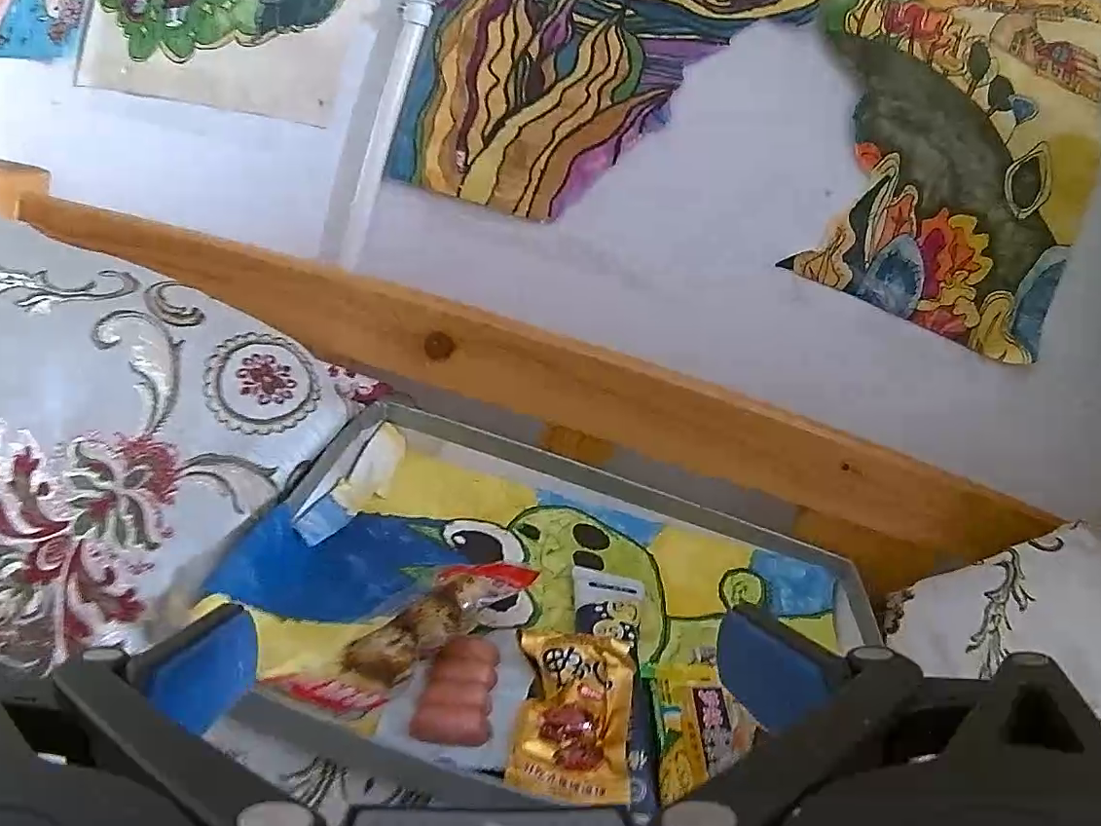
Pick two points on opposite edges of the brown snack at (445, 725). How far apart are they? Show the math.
Physical size ≈ 3.5 cm
Opposite edges: (410, 722), (491, 730)
Size in the image = √((491 - 410)² + (730 - 722)²) = 81 px
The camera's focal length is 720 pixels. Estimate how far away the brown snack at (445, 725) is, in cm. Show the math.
Distance = focal length × physical size / size in the image = 720 × 3.5 / 81 = 31.1 cm
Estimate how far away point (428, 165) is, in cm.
49.6
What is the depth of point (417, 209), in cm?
51.0
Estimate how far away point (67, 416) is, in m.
0.321
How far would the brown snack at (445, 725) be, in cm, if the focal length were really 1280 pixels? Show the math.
Distance = focal length × physical size / size in the image = 1280 × 3.5 / 81 = 55.3 cm
